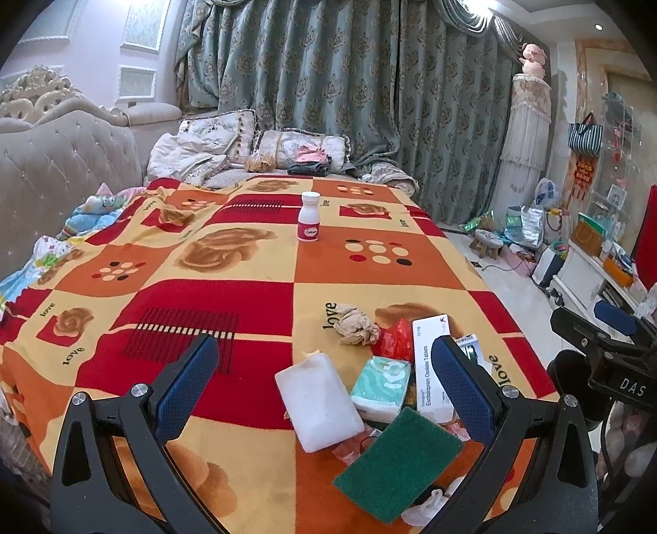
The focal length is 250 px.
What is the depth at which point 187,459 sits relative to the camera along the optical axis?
166 millimetres

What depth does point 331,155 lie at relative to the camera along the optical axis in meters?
1.537

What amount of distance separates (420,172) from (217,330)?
7.173ft

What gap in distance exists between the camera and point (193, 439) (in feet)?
0.609

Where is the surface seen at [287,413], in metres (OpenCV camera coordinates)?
(-0.039, 0.150, 0.230)

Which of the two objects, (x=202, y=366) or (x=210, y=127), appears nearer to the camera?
(x=202, y=366)

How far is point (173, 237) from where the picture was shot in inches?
25.67

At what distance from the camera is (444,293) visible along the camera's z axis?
442mm

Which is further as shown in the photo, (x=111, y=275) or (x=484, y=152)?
(x=484, y=152)

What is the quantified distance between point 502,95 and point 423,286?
251.4cm

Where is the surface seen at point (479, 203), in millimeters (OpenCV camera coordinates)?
(1570, -662, 2183)

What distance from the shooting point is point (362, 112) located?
5.451 ft

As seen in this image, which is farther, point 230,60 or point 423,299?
point 230,60

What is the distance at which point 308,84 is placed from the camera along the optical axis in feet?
4.991

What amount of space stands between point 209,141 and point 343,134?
3.190 feet

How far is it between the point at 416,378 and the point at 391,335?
69 millimetres

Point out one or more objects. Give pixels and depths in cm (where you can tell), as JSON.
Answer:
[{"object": "tufted headboard", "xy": [53, 173]}, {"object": "white sponge block", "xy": [318, 401], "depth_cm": 20.4}, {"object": "crumpled brown paper", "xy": [356, 327], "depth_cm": 31.5}, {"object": "red wrapper", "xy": [395, 339], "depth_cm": 28.9}, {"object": "teal tissue pack", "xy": [382, 384], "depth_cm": 23.8}, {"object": "patterned blanket", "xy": [246, 263], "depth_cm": 46.2}]

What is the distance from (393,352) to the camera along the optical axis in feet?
0.923
